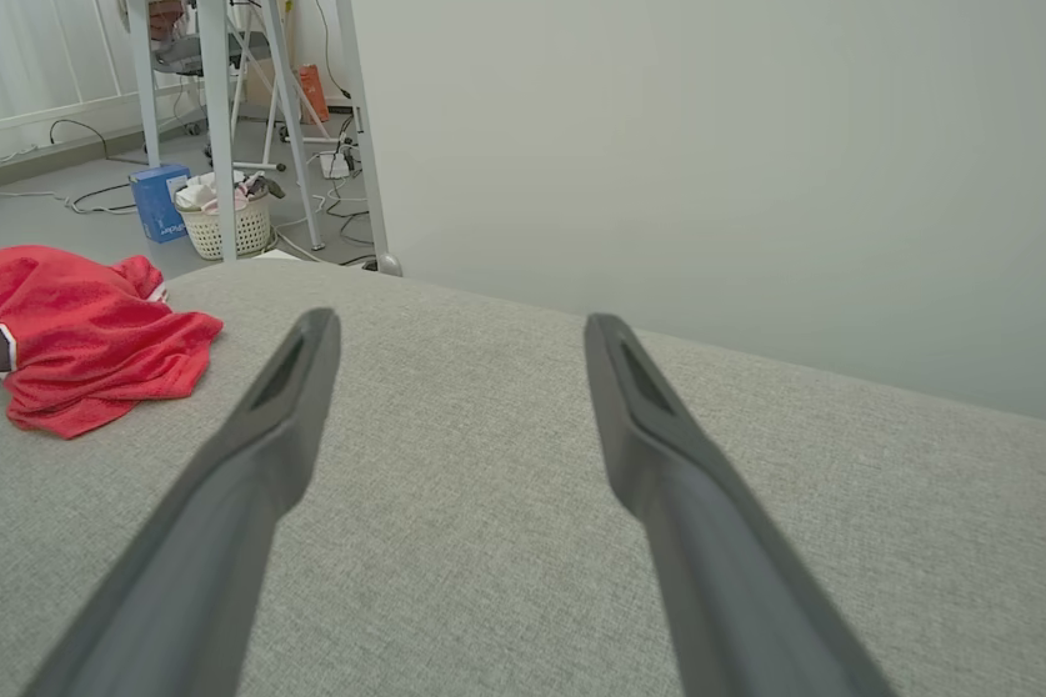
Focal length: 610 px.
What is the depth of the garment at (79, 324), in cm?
39.2
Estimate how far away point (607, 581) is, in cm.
24.0
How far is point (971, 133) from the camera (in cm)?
43.4
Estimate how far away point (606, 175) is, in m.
0.63
